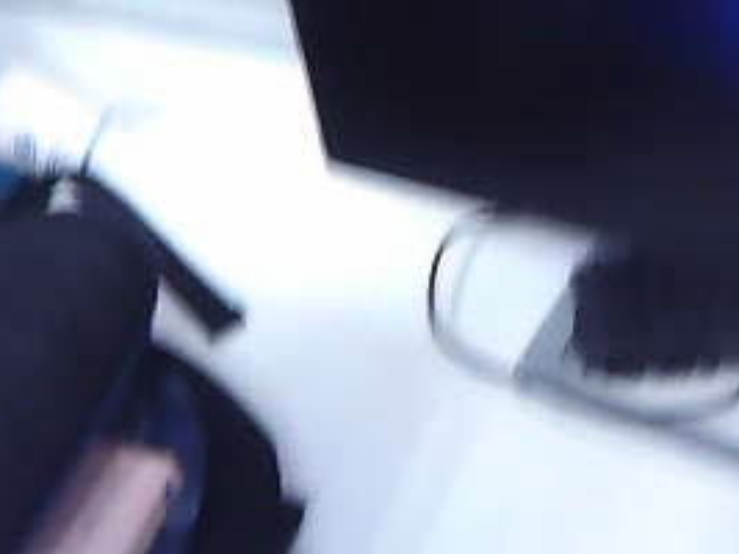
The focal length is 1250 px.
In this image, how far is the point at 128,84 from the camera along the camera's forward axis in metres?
0.902

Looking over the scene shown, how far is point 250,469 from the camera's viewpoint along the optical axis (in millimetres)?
617

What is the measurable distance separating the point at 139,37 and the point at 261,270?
0.205 m

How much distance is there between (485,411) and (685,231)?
14.7cm

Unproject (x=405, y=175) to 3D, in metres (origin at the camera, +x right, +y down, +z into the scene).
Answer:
(0.019, -0.054, 0.675)

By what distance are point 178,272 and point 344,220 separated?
0.358 ft

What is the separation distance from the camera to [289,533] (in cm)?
60.4

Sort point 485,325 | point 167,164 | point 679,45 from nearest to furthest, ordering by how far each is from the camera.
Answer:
point 679,45 < point 485,325 < point 167,164

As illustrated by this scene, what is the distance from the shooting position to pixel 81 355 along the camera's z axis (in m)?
0.554

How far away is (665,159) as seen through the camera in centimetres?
56.6

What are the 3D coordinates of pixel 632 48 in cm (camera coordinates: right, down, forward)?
(11.1, -9.6, 53.3)

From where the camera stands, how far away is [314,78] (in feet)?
2.168

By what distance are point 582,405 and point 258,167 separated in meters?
0.294

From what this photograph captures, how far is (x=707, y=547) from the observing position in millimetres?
596

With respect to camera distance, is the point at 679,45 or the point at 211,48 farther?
the point at 211,48

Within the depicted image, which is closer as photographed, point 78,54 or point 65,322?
point 65,322

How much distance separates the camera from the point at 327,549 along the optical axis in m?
0.625

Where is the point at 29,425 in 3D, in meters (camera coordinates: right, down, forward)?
(-0.145, 0.063, 0.533)

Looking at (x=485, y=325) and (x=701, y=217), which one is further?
(x=485, y=325)

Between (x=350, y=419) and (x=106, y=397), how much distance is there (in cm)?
16.8

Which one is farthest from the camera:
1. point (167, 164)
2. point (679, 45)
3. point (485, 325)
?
point (167, 164)

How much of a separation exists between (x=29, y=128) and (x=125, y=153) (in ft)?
0.275

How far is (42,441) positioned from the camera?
52.8cm
